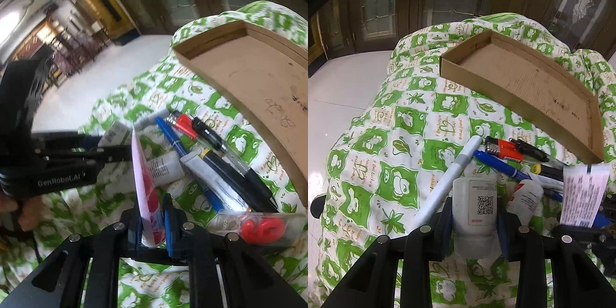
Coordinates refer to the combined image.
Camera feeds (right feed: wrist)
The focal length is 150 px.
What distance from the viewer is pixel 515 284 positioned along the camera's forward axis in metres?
0.098

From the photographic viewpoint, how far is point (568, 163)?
184mm

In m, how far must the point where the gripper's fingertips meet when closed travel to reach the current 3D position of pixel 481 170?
0.036

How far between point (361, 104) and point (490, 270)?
1038 millimetres

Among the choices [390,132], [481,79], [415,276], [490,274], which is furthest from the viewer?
[481,79]

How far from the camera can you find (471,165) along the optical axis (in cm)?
15.2

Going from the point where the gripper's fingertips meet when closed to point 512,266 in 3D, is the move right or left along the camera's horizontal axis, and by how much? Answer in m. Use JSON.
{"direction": "right", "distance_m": 0.040}

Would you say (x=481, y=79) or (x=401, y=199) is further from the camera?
(x=481, y=79)

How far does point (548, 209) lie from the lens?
0.147 m

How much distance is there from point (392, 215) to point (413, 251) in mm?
72

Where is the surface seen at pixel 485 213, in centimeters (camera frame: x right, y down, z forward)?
(1.6, 4.0, 9.2)

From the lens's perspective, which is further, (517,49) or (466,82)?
(517,49)

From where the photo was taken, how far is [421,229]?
7.5 cm

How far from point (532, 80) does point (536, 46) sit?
4.88 inches

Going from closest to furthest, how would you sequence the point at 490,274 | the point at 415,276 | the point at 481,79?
1. the point at 415,276
2. the point at 490,274
3. the point at 481,79

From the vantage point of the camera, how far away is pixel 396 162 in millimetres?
132

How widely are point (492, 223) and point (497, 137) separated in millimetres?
107

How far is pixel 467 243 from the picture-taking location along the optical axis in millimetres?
88

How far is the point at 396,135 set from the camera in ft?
0.474

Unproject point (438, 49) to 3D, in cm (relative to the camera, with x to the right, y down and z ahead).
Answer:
(-5.5, -22.4, 25.0)

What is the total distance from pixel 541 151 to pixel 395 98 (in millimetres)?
205

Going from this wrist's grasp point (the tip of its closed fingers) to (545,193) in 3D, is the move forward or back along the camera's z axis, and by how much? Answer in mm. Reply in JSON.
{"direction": "forward", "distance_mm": 23}

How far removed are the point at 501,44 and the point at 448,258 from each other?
1.344 ft

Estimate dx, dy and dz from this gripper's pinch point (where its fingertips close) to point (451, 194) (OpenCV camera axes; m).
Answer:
(-0.020, -0.004, 0.007)

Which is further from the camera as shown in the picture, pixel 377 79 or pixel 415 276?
pixel 377 79

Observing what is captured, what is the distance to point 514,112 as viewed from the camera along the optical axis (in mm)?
197

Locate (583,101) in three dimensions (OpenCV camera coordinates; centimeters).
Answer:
(30.7, -14.3, 25.8)
